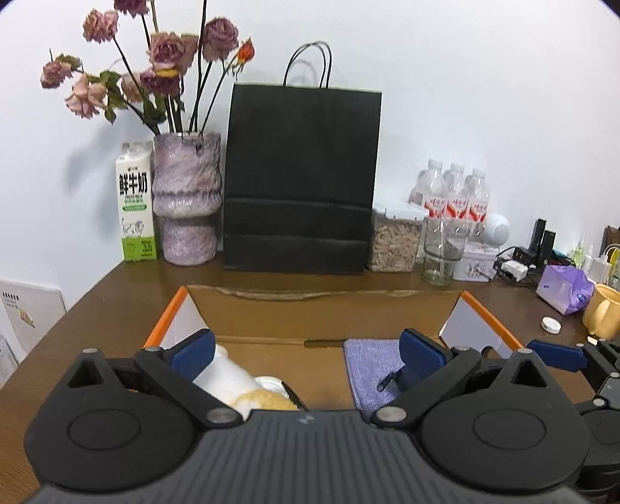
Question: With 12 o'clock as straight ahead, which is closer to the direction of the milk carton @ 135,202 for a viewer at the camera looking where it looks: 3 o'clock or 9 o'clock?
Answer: 9 o'clock.

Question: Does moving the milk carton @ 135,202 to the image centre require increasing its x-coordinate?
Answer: Yes.

